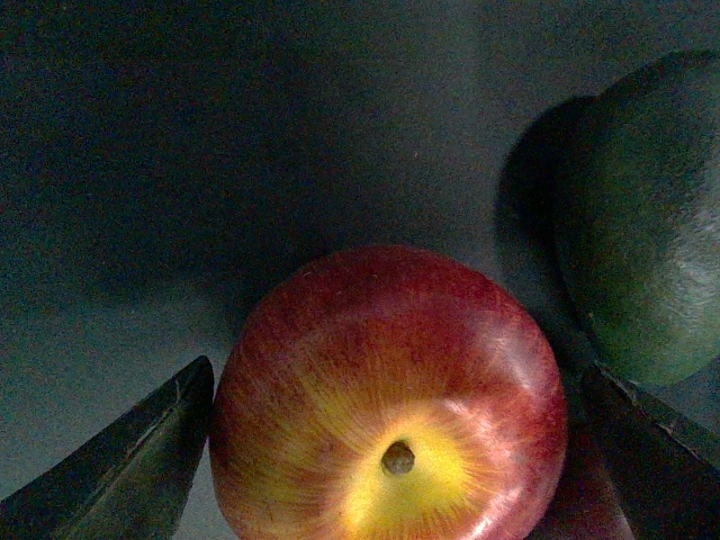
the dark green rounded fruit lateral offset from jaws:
6 cm to the right
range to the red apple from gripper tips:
3 cm
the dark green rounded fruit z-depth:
11 cm
